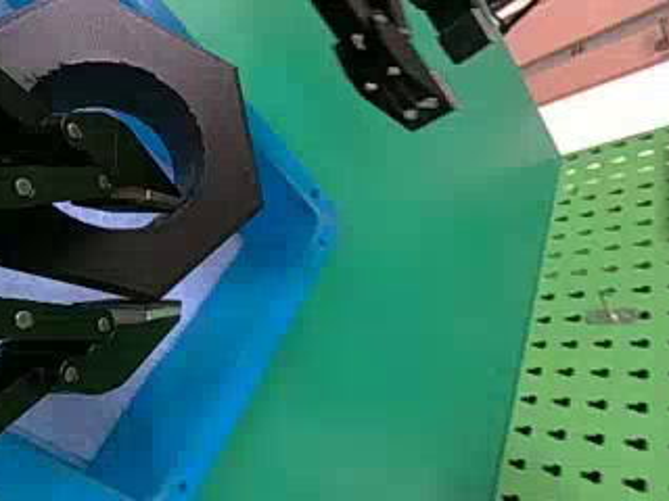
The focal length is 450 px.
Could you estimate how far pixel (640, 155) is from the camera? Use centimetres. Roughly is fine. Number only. 88
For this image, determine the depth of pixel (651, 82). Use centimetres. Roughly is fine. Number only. 119
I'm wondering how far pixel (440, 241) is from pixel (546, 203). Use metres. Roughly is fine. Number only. 0.42
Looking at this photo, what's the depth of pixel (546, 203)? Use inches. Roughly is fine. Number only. 36
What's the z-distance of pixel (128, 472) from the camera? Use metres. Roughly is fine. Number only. 0.25
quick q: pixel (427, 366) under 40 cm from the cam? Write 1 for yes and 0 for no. 0
